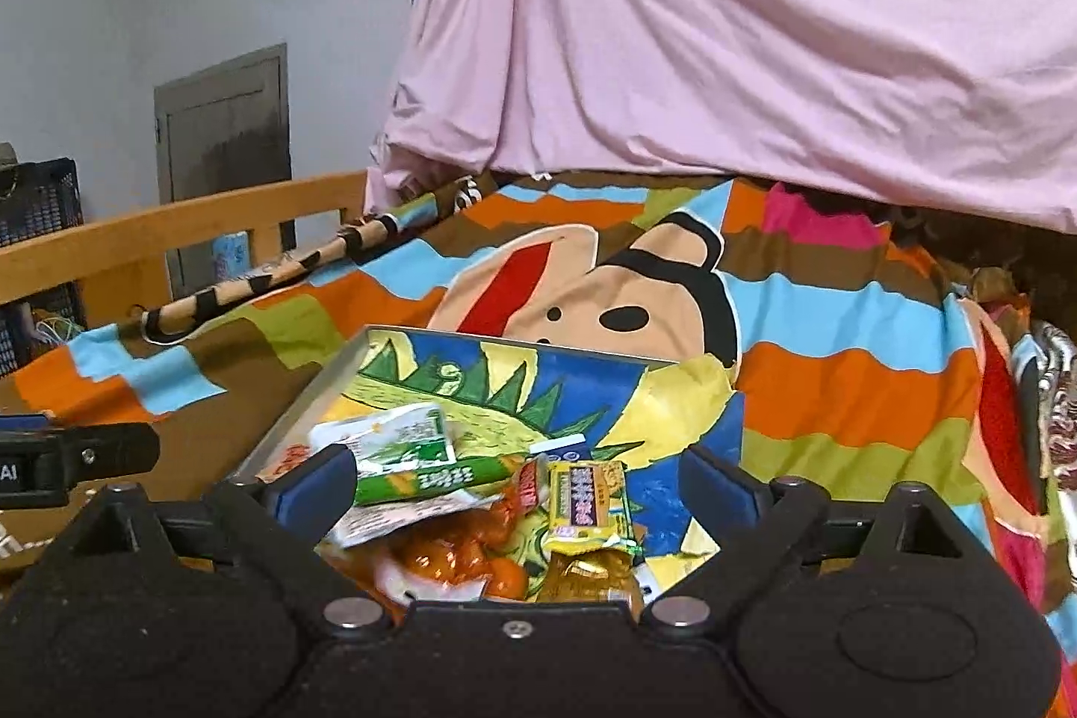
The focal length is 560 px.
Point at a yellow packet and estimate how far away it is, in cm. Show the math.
Position in the image: (588, 494)
Opposite edges: (548, 507), (629, 508)
Apparent size = √((629 - 548)² + (508 - 507)²) = 81 px
True size ≈ 5.0 cm
Distance = focal length · true size / apparent size = 560 · 5.0 / 81 = 34.6 cm
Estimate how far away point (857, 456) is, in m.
0.364
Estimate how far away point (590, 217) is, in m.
0.629
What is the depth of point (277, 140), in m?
1.453
